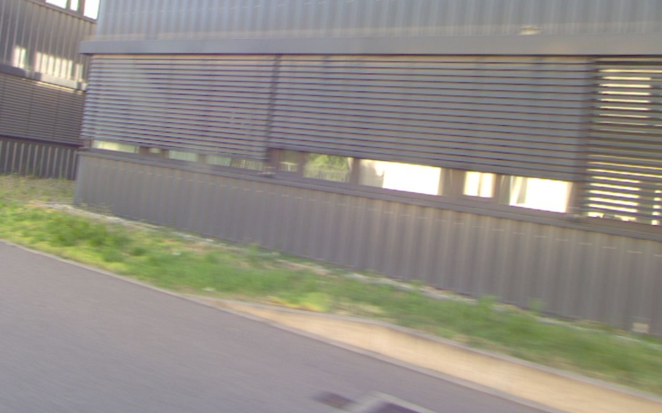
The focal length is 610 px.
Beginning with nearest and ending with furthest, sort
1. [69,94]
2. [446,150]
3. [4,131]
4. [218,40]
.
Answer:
[446,150] < [218,40] < [4,131] < [69,94]

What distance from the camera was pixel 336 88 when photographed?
24.4ft

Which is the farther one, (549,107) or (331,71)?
(331,71)

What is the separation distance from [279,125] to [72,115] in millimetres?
10812

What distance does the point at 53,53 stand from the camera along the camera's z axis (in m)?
15.6

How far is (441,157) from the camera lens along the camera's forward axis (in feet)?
22.3

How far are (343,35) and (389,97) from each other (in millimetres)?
1053

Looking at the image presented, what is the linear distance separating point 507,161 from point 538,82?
829 mm

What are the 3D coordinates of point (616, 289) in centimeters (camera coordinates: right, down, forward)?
(267, 74, 608)

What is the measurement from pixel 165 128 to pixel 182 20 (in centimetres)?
159

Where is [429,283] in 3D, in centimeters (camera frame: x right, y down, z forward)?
(108, 81, 695)

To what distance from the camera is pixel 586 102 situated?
244 inches

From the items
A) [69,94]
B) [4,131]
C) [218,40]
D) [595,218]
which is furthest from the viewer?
[69,94]

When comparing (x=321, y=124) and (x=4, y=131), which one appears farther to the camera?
(x=4, y=131)

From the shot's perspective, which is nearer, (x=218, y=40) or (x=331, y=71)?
(x=331, y=71)

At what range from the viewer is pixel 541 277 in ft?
21.0

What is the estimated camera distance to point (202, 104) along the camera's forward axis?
27.7 feet

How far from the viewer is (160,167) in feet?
29.6

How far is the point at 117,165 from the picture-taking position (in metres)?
9.44

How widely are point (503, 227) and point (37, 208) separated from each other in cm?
693

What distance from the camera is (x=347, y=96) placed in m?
7.35

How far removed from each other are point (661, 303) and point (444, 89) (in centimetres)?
284

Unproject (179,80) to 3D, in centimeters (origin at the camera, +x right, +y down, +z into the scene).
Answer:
(-226, -181, 875)
